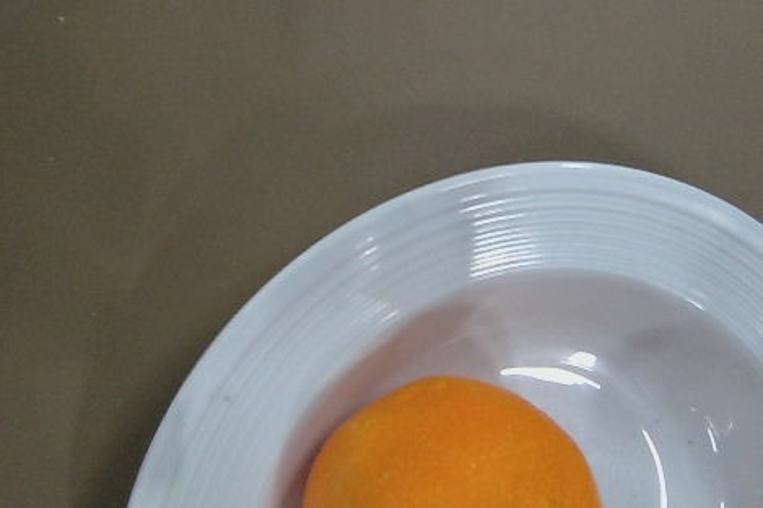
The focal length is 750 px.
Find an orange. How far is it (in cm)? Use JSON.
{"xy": [454, 479], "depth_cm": 17.3}
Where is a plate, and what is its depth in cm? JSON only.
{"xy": [407, 267], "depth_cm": 19.1}
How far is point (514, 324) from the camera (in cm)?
21.3
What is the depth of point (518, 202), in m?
0.198
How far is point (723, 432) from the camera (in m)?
0.229
